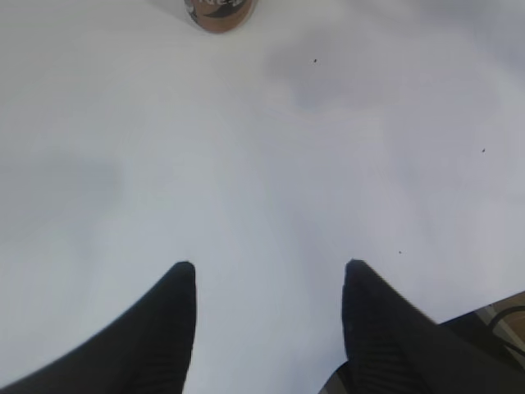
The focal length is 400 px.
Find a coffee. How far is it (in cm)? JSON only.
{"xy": [216, 16], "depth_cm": 31.1}
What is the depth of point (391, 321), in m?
0.085
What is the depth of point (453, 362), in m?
0.070
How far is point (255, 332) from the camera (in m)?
0.344
